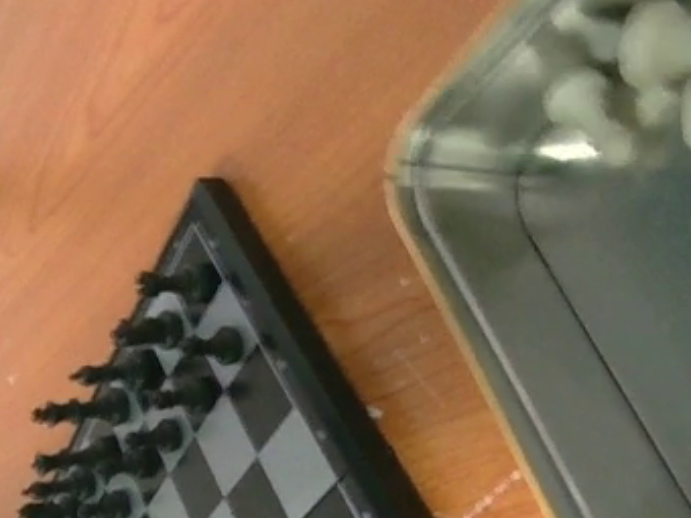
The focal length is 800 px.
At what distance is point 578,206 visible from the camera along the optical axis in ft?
0.709

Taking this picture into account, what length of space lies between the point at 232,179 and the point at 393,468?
143 millimetres

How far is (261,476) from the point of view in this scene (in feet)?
0.980

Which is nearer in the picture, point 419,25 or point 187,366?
point 419,25

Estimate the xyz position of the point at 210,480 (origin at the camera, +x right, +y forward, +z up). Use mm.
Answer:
(-57, 325, -93)

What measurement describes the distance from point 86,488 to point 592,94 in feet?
1.074

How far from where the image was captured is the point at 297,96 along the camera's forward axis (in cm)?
30.8

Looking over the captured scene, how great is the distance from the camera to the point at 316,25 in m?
0.300

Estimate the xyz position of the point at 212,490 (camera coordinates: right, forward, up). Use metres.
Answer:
(-0.056, 0.324, -0.097)

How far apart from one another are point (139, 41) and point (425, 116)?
0.830 feet

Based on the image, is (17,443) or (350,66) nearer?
(350,66)

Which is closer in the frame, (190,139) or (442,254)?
(442,254)

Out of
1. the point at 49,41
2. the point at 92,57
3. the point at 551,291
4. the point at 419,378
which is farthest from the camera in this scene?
the point at 49,41

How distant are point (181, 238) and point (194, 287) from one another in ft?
0.095

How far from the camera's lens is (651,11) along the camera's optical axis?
18.5 cm

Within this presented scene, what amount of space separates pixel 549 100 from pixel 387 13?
88mm

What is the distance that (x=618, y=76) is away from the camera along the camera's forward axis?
0.204m

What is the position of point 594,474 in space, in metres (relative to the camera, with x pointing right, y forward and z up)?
(0.055, 0.177, -0.048)

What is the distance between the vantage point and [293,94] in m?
0.309

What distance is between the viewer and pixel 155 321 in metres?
0.337

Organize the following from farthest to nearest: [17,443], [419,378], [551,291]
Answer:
[17,443] → [419,378] → [551,291]

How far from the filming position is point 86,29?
1.456ft

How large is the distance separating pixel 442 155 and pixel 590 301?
2.18 inches
